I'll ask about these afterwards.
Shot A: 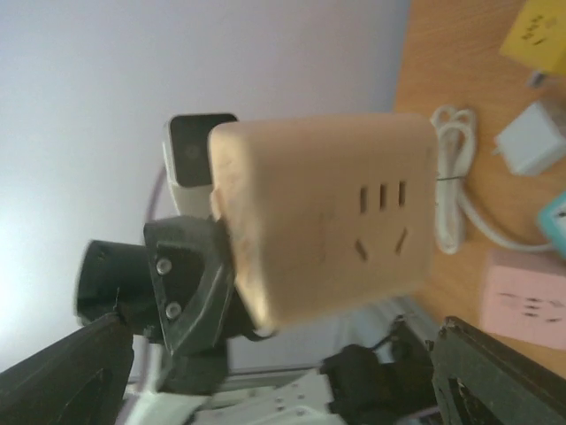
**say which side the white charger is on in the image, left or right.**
right

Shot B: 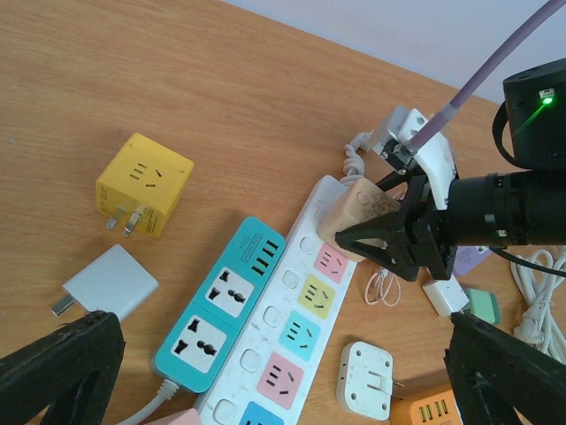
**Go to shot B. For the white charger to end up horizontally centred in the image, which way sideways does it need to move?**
right

